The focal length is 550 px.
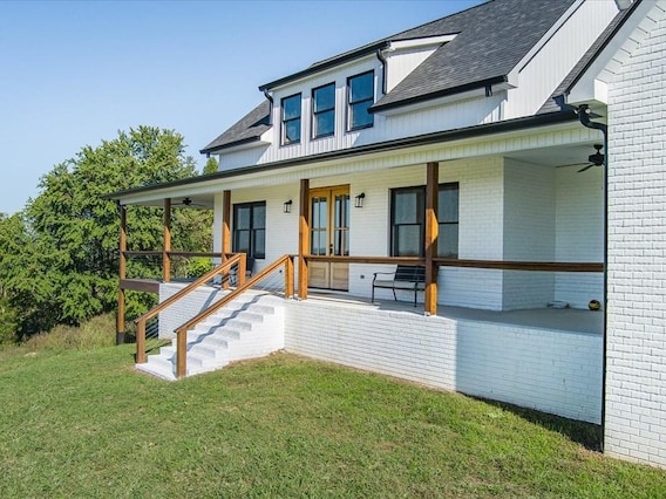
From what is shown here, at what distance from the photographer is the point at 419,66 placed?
12.7 meters

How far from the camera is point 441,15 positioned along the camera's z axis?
15361 millimetres

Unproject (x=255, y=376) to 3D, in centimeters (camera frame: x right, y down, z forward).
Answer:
(-126, 205, 882)

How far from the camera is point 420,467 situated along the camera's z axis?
205 inches

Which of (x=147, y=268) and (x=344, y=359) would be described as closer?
(x=344, y=359)

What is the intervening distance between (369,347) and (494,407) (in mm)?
2504

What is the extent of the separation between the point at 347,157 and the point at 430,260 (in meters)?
2.39

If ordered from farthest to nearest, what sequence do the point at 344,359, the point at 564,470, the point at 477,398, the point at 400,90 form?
1. the point at 400,90
2. the point at 344,359
3. the point at 477,398
4. the point at 564,470

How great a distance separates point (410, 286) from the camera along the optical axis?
10.5 metres

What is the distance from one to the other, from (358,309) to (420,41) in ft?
23.0

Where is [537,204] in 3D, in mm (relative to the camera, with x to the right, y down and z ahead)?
(3731, -824, 10057)

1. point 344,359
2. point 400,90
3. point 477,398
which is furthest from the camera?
point 400,90

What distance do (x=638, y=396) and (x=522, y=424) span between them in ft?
4.64

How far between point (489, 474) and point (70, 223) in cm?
2192

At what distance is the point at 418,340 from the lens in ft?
27.1

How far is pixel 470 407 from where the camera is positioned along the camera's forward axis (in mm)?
6953

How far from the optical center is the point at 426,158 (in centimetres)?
829

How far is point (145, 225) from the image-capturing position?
2346cm

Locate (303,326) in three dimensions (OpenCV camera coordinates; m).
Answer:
(-0.56, 1.44, 10.31)

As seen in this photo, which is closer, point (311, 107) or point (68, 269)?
point (311, 107)

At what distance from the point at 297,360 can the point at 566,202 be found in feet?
18.9

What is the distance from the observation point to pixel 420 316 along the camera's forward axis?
8299mm
